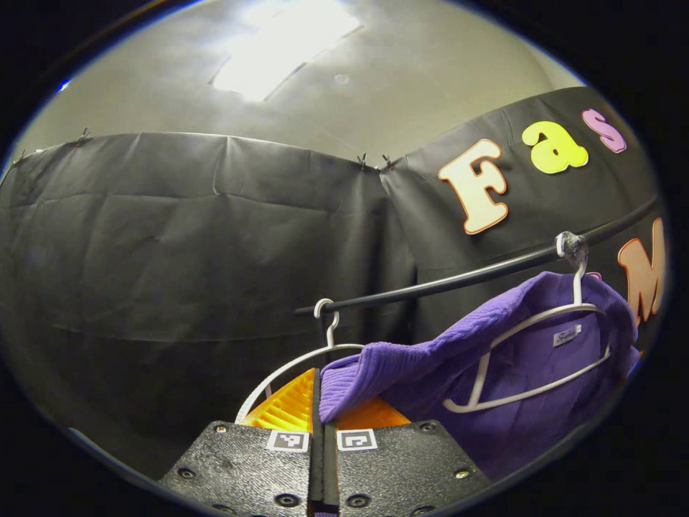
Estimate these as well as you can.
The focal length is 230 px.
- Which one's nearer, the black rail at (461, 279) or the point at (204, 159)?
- the black rail at (461, 279)
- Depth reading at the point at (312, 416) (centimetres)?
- approx. 7.5 cm
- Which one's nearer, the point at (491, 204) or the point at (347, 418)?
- the point at (347, 418)
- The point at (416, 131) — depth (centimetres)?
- approx. 93.4 cm
